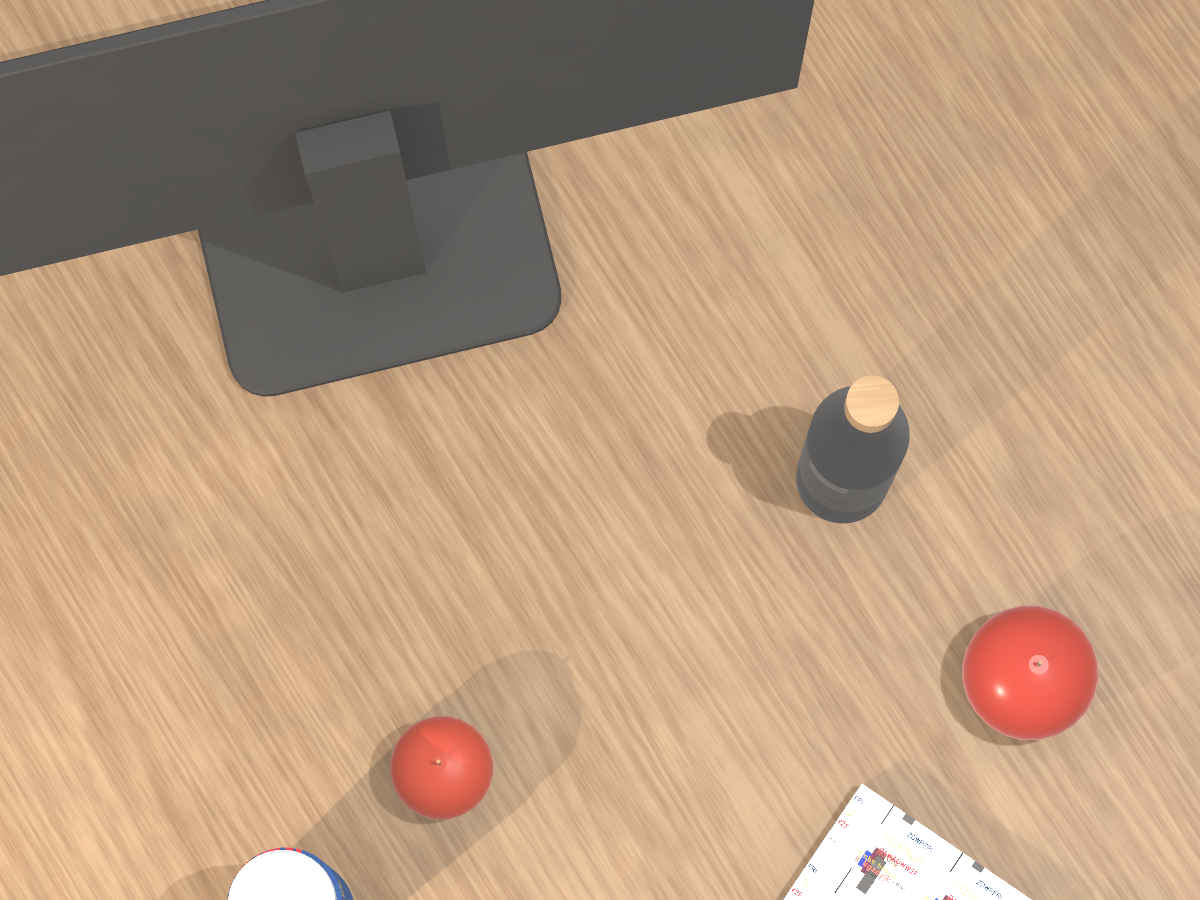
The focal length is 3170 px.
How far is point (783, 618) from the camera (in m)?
2.016
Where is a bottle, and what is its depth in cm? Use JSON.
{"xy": [853, 451], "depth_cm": 186.3}
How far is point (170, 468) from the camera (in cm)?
203.5
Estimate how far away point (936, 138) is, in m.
2.079
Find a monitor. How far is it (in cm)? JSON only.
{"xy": [346, 126], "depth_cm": 178.9}
